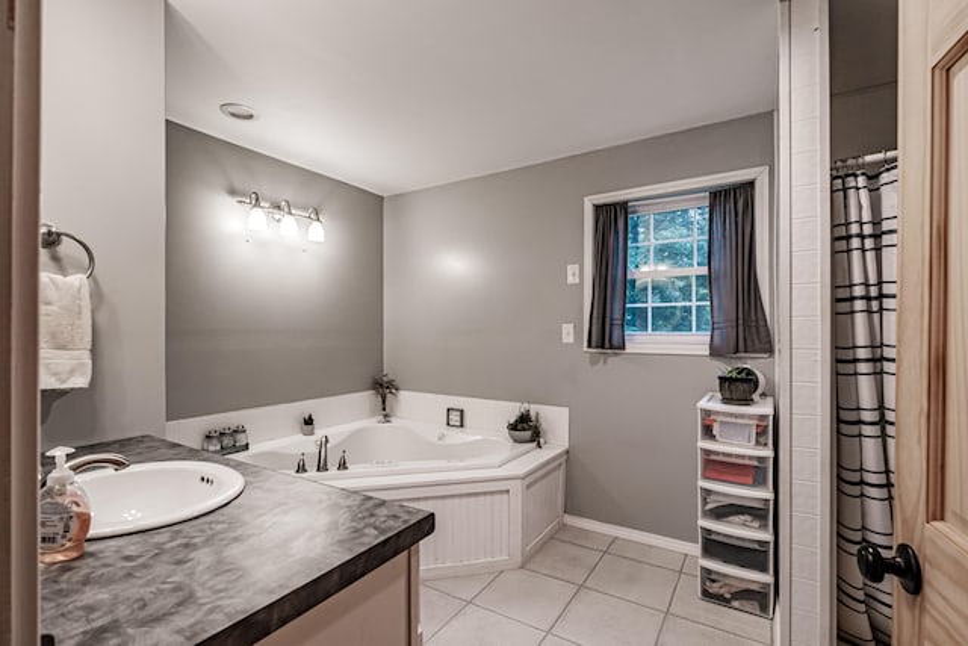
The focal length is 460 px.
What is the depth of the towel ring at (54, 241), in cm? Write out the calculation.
Edge pixels: (40, 230), (96, 266)
True span ~ 20.0 cm
Span in the image = sqrt((96 - 40)**2 + (266 - 230)**2) = 67 px
Depth = focal length * true span / span in the image = 460 * 20.0 / 67 = 137.3 cm
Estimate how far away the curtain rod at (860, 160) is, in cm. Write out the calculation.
Edge pixels: (832, 166), (897, 154)
True span ~ 21.7 cm
Span in the image = sqrt((897 - 832)**2 + (166 - 154)**2) = 66 px
Depth = focal length * true span / span in the image = 460 * 21.7 / 66 = 151.2 cm
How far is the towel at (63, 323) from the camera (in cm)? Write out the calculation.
Edge pixels: (64, 275), (64, 390)
True span ~ 33.9 cm
Span in the image = 390 - 275 = 115 px
Depth = focal length * true span / span in the image = 460 * 33.9 / 115 = 135.6 cm
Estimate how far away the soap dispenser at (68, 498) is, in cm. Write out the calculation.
Edge pixels: (65, 446), (65, 561)
True span ~ 19.5 cm
Span in the image = 561 - 446 = 115 px
Depth = focal length * true span / span in the image = 460 * 19.5 / 115 = 78.0 cm
